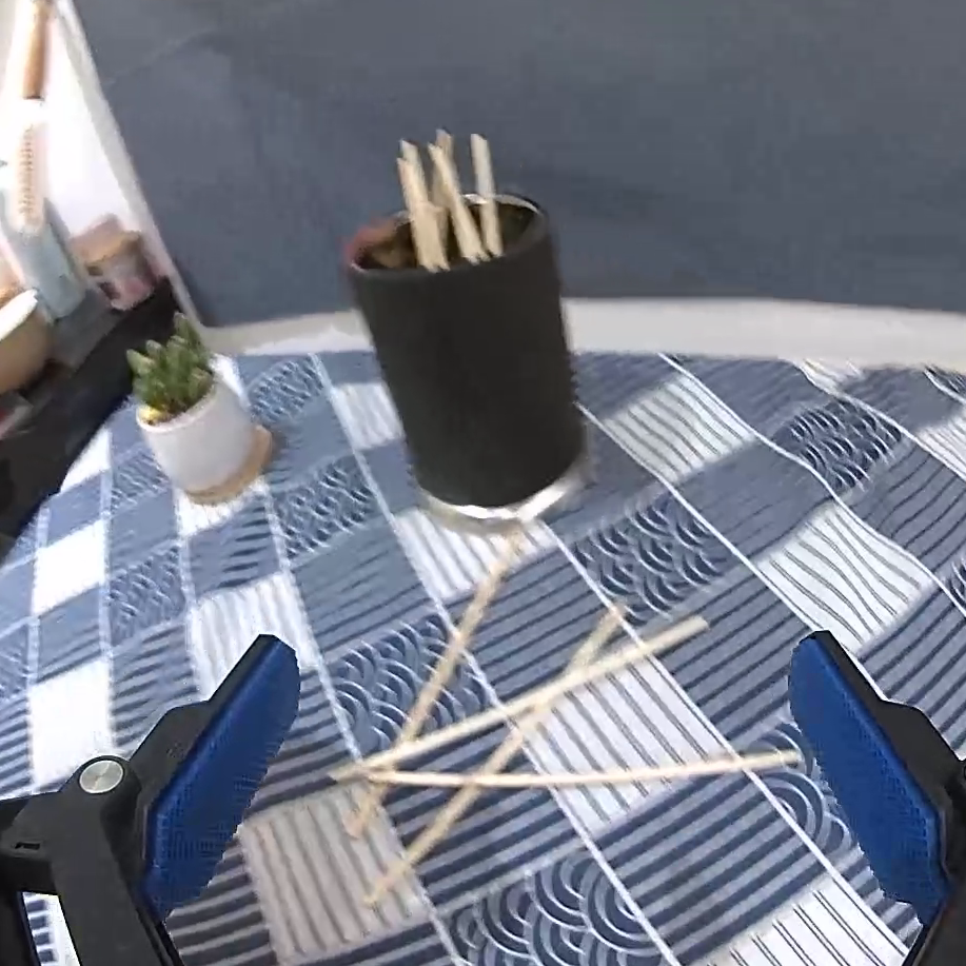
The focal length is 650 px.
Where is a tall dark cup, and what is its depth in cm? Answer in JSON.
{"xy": [470, 340], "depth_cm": 29.9}
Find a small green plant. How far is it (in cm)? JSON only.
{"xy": [171, 374], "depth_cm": 39.3}
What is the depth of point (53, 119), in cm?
49.3
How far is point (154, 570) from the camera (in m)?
0.39
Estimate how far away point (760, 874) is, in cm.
21.5
